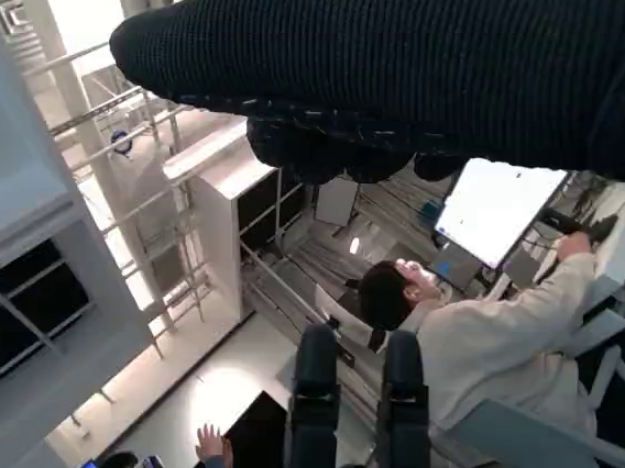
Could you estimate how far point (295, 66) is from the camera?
2.85 inches

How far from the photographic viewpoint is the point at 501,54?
0.061m

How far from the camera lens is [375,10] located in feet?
0.218

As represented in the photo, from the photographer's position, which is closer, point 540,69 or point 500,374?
point 540,69

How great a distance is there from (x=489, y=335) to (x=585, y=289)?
0.670 ft

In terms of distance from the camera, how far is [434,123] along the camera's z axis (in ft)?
0.226

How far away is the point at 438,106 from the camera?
0.219 ft

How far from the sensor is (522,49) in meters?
0.060

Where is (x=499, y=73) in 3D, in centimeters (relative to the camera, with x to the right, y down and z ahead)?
(2.6, -2.3, 6.2)

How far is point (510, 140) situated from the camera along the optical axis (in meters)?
0.065

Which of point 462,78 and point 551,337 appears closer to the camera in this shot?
point 462,78

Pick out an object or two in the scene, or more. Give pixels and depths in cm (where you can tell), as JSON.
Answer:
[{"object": "dark band", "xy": [406, 63]}, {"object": "seated person", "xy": [483, 346], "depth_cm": 90.6}]

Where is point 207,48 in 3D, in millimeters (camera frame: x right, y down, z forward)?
(-19, -33, 78)

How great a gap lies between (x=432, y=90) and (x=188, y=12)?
0.047m

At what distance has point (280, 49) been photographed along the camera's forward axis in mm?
73

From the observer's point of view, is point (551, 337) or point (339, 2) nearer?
point (339, 2)

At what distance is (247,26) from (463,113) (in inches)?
1.53
